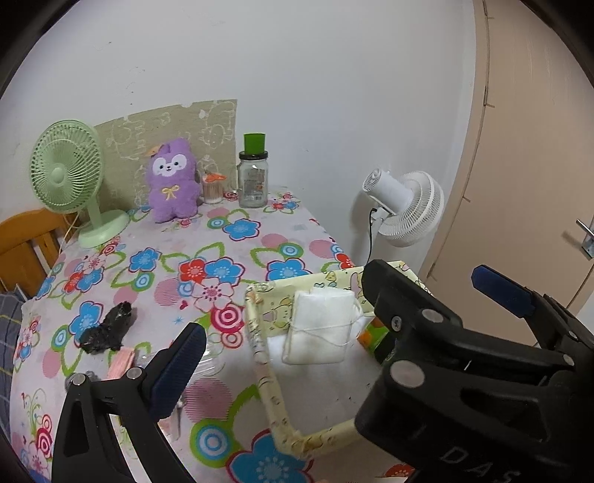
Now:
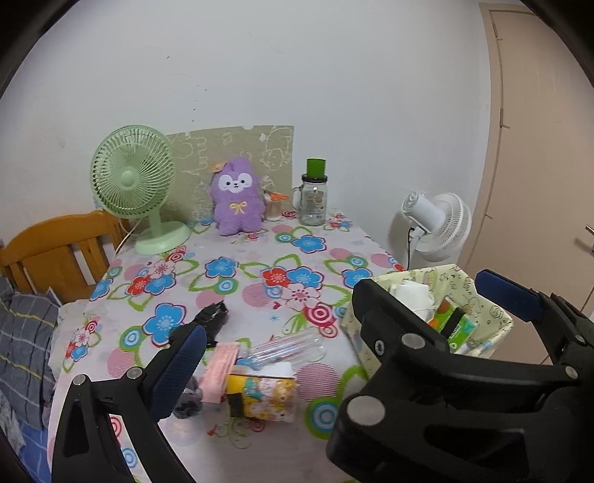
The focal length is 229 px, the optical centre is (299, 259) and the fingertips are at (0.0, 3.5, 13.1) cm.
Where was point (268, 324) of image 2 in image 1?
[171, 328]
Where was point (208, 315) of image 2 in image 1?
[113, 316]
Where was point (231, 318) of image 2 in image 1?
[138, 319]
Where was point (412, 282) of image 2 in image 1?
[328, 288]
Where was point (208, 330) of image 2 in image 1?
[112, 333]
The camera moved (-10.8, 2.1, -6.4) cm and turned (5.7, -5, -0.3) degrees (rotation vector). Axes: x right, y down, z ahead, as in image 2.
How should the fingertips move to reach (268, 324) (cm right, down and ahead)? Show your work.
In image 1: (171, 328)
Lens distortion: too large to triangulate
Depth by eye ~ 34.1 cm
Right of the camera ~ -4.7 cm
Down from the camera ~ 10.1 cm
From the fingertips = (right, down, depth) - fingertips = (-4.7, 10.1, 34.1) - (0.0, 3.5, 13.1) = (-4.7, 6.6, 21.0) cm
Between the fingers? no
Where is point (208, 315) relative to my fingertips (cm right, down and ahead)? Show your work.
In image 1: (113, 316)
Lens distortion: too large to triangulate
Depth by eye ~ 31.0 cm
Right of the camera ~ -13.3 cm
Down from the camera ~ 8.2 cm
From the fingertips = (right, down, depth) - fingertips = (-13.3, 8.2, 31.0) - (0.0, 3.5, 13.1) = (-13.3, 4.7, 17.9) cm
Between the fingers? no
